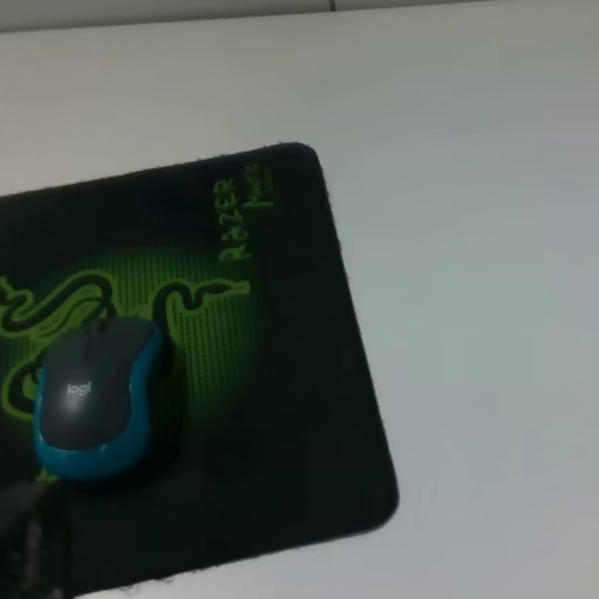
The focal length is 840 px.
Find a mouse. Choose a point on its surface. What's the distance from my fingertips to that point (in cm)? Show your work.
Where the fingertips would meet: pixel (393, 539), depth: about 12.0 cm
Mouse: pixel (97, 372), depth: about 40.2 cm
Forward = object depth - fingertip depth = 40.2 - 12.0 = 28.2 cm
Right of the fingertips: about -12.9 cm
Down from the fingertips: about -0.7 cm
Straight-line distance = sqrt(forward^2 + right^2 + down^2) = sqrt(28.2^2 + (-12.9)^2 + (-0.7)^2) = 31.0 cm
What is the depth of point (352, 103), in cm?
56.6
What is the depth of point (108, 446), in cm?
38.9
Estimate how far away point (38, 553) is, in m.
0.109
